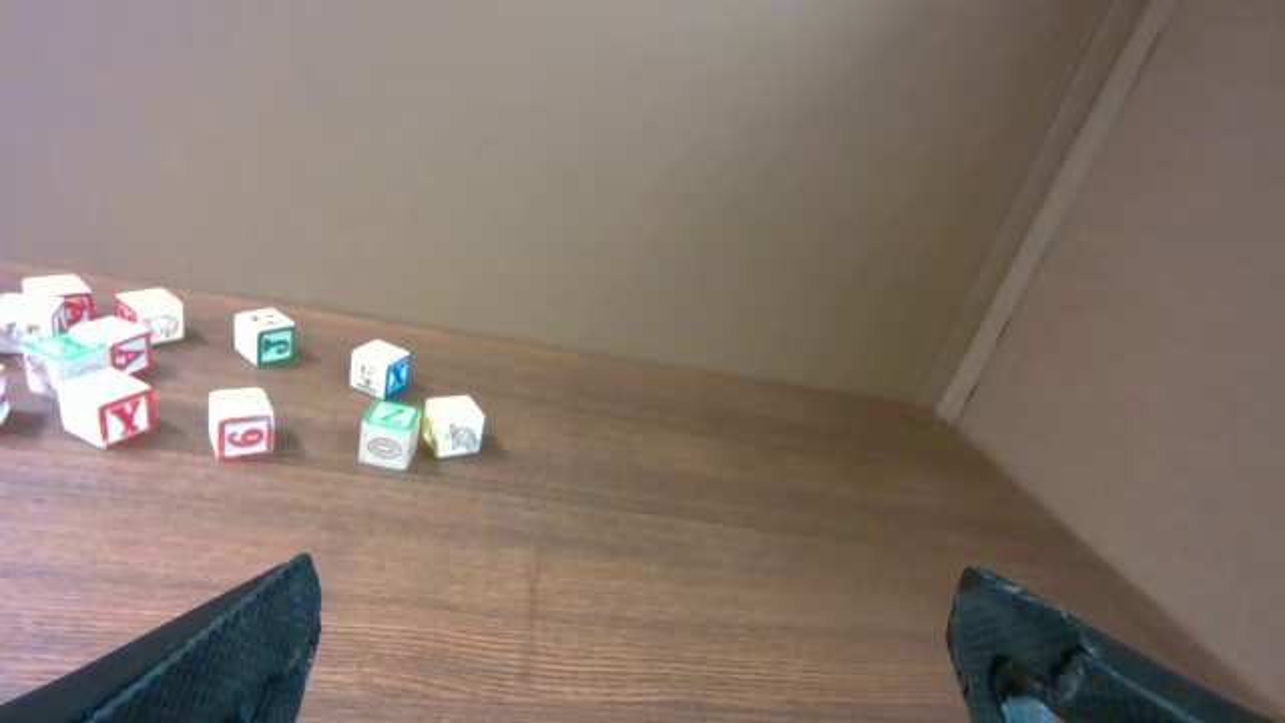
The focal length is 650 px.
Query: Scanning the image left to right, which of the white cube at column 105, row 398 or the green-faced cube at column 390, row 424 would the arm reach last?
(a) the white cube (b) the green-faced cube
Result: (b) the green-faced cube
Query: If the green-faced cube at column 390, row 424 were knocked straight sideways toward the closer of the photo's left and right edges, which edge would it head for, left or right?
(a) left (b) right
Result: (a) left
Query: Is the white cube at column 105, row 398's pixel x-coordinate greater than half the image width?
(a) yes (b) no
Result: (b) no
